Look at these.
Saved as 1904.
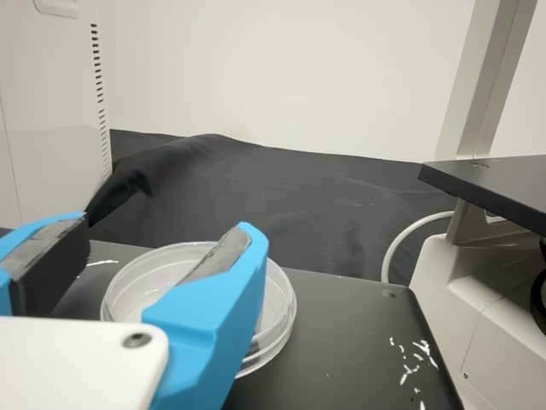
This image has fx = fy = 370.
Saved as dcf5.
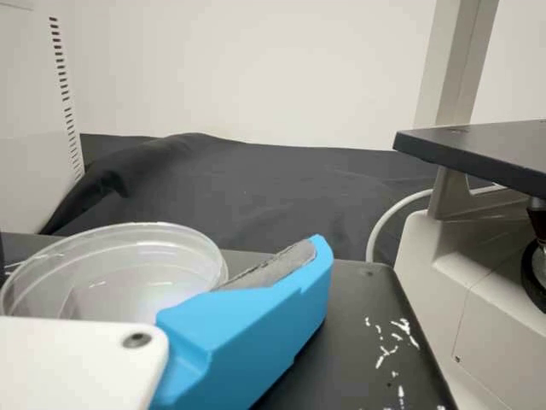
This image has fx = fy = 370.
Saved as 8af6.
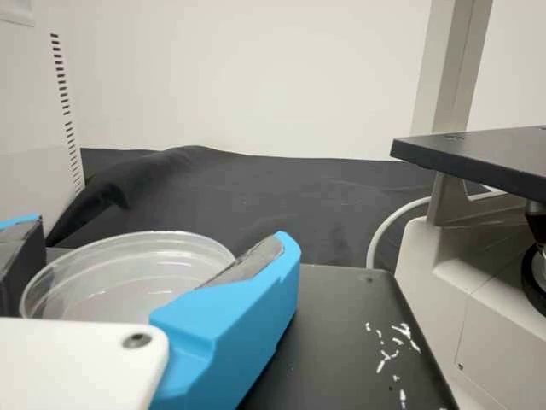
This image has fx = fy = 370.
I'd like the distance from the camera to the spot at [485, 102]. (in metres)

1.004

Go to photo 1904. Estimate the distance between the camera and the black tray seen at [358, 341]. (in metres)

0.193

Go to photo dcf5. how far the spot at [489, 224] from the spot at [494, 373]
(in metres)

0.108

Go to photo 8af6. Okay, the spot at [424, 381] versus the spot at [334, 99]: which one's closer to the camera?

spot at [424, 381]

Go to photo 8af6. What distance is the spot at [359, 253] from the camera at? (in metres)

0.490

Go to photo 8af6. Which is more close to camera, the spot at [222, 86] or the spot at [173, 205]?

spot at [173, 205]

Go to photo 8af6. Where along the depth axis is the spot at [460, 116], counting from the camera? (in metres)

0.311

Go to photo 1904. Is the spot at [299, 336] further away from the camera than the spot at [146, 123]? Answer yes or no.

no

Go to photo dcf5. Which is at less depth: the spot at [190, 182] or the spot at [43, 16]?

spot at [43, 16]

